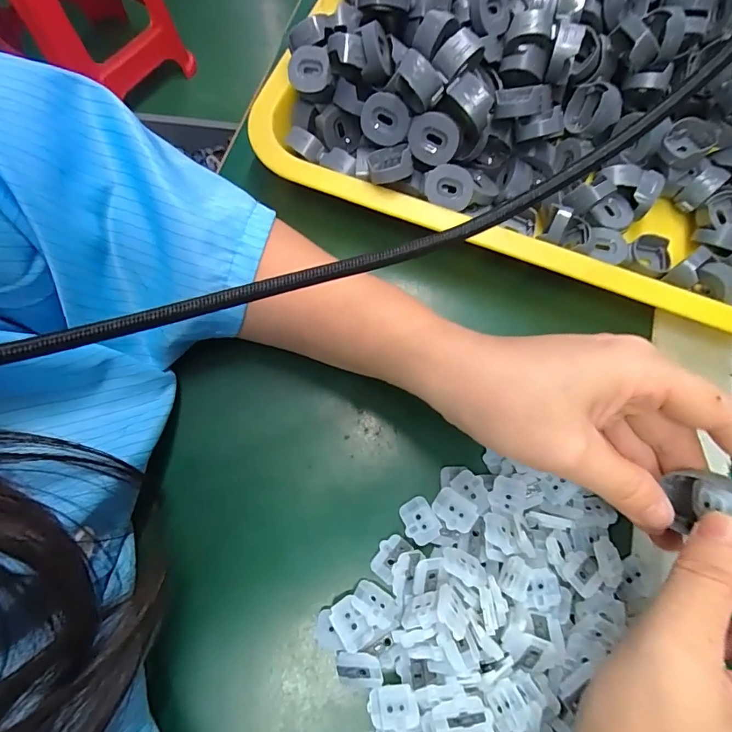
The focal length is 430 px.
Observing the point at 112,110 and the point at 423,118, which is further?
the point at 423,118

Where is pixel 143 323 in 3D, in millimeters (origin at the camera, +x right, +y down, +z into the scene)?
(-61, -12, 119)

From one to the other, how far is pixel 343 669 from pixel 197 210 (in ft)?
0.728

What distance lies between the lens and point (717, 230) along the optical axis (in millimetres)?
255

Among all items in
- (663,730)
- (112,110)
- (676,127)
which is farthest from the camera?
(676,127)

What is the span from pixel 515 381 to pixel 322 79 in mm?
212

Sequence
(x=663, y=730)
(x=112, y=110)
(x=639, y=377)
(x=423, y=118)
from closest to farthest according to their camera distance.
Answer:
(x=663, y=730) < (x=639, y=377) < (x=112, y=110) < (x=423, y=118)

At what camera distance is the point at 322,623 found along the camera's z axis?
0.682 feet

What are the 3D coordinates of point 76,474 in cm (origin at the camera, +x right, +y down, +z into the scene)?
(-11.3, 4.3, 16.9)

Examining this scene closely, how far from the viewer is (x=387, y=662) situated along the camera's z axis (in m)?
0.202

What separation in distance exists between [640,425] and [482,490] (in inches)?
3.09

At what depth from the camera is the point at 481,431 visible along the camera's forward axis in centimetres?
17.4

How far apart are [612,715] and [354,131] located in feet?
0.990

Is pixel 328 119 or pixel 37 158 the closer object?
pixel 37 158

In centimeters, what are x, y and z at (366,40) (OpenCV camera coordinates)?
(0.0, -17.1, 22.7)

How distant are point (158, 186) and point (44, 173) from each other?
41mm

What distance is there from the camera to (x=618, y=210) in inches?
10.58

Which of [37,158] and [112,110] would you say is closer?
[37,158]

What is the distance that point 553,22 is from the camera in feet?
0.813

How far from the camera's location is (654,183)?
0.258 meters

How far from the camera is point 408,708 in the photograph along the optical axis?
7.53 inches

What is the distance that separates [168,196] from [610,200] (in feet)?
0.834

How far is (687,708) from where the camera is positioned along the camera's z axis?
4.86 inches
